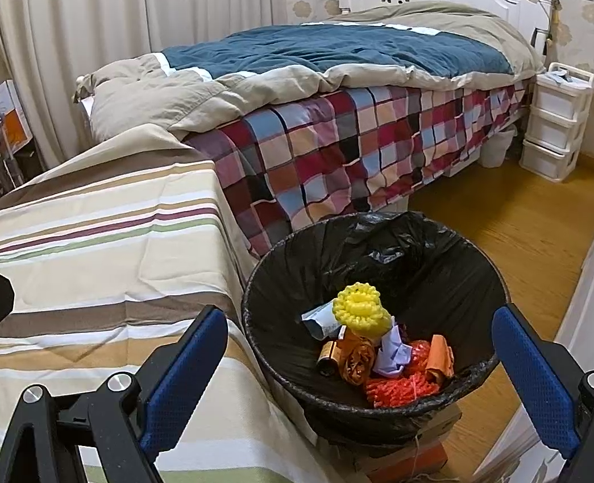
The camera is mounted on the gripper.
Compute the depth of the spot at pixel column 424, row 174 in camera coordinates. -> Roughly 41.3 inches.
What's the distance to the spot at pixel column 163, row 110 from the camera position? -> Roughly 21.6 inches.
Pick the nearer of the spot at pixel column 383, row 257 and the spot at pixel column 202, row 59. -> The spot at pixel column 383, row 257.
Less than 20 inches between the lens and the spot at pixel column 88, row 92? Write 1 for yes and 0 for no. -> 0
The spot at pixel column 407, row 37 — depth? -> Roughly 46.1 inches.
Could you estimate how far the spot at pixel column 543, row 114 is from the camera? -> Roughly 51.3 inches.
